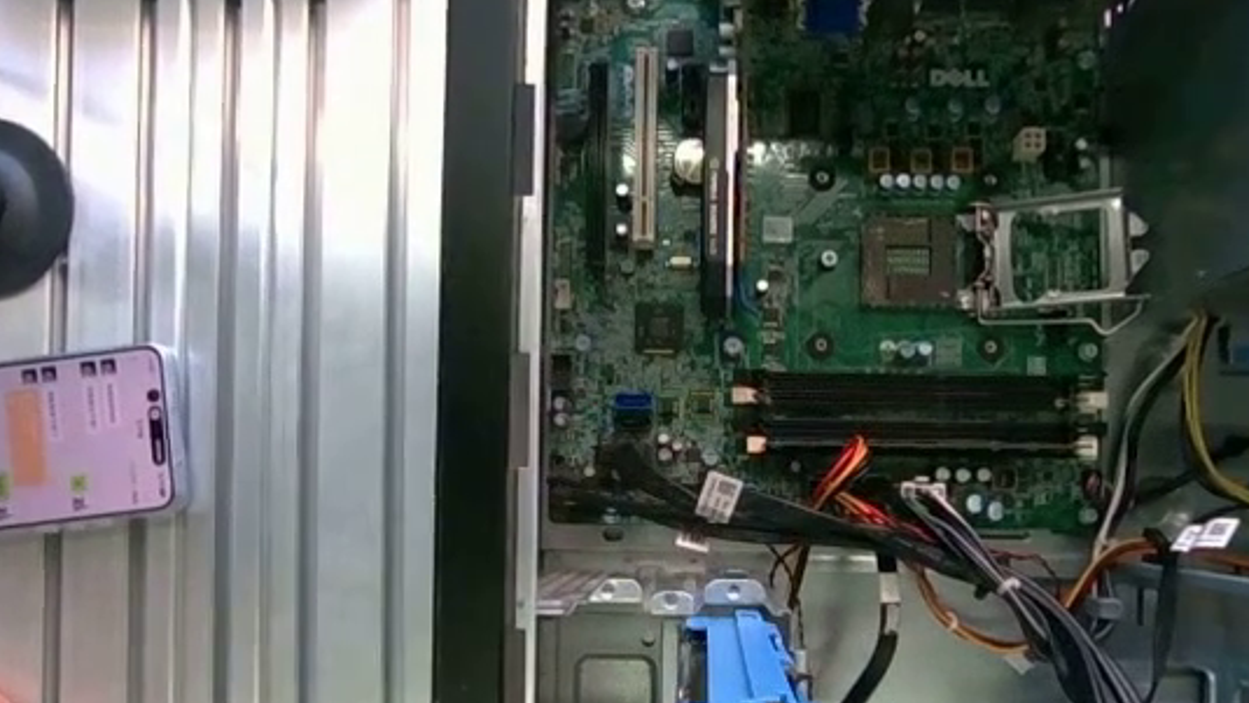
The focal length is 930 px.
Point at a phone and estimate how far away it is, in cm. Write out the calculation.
Location: (66, 440)
Edges: (50, 358), (69, 523)
Size in pixels = sqrt((69 - 50)^2 + (523 - 358)^2) = 166 px
True size ≈ 7.5 cm
Distance = focal length * true size / size in pixels = 930 * 7.5 / 166 = 42.0 cm
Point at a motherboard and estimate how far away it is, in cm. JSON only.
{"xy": [792, 159], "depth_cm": 41.2}
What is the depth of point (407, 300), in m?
0.426
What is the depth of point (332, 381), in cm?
42.5
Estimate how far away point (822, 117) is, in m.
0.412
